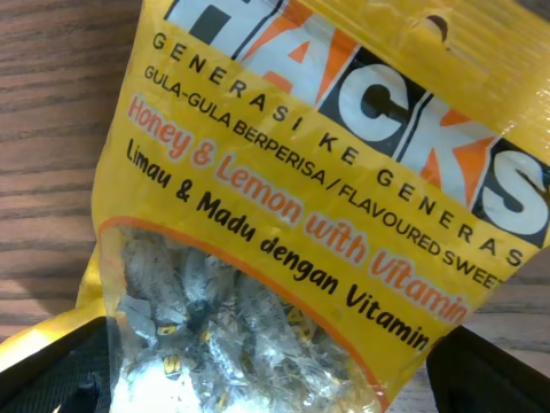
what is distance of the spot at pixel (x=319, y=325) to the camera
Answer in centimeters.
7.5 cm.

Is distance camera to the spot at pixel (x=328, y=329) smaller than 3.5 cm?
No.

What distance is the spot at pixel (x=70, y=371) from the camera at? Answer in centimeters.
7.7 cm.

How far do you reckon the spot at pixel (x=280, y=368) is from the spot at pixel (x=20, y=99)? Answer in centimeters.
10.8 cm.

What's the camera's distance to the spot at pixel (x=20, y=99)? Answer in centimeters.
11.1 cm.

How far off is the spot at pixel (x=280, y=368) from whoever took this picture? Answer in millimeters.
82 mm.

